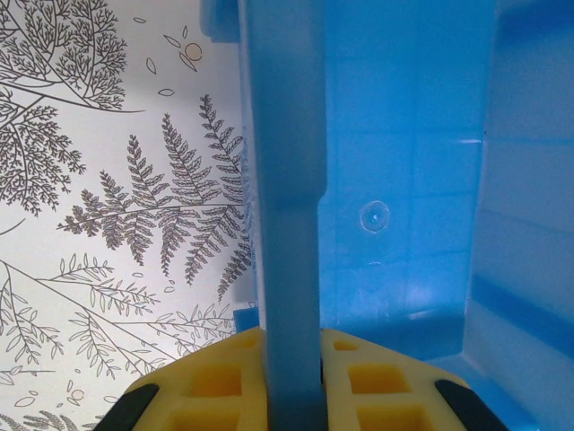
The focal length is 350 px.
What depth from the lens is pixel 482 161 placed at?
0.190 metres

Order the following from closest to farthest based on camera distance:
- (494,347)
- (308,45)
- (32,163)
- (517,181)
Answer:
(308,45) → (32,163) → (517,181) → (494,347)

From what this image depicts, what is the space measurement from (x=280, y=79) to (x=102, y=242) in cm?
14.6

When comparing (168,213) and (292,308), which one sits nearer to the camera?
(292,308)

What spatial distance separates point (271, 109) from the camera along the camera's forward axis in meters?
0.054

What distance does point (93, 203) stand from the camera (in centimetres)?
16.0

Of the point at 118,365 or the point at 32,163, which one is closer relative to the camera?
the point at 32,163

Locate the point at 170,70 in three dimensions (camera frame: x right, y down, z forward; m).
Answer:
(-0.053, -0.065, 0.156)

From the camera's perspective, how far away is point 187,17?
0.152m

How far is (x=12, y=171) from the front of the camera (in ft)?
0.493

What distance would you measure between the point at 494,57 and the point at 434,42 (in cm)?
3.6

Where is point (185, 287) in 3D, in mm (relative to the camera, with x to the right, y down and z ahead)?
(-54, 37, 179)

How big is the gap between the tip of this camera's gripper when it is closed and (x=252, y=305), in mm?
100

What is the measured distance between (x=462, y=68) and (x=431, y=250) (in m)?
0.096

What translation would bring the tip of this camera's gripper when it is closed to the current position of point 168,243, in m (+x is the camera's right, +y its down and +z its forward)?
(-0.062, -0.021, 0.079)

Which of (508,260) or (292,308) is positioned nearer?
(292,308)

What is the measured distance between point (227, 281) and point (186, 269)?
22mm

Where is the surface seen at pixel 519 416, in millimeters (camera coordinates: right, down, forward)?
(119, 103, 179)

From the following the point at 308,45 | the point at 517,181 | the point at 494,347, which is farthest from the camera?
the point at 494,347

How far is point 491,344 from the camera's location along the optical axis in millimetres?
198

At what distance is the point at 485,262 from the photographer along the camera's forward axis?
0.645ft

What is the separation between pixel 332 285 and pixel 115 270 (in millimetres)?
109

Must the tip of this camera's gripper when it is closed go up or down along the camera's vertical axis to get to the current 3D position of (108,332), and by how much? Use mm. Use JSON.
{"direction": "down", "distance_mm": 25}

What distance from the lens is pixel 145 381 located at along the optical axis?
64 mm

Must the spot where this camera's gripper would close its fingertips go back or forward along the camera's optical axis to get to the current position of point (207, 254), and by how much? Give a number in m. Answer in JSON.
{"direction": "forward", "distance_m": 0.084}

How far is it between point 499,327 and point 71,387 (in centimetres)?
23.0

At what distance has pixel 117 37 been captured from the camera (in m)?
0.148
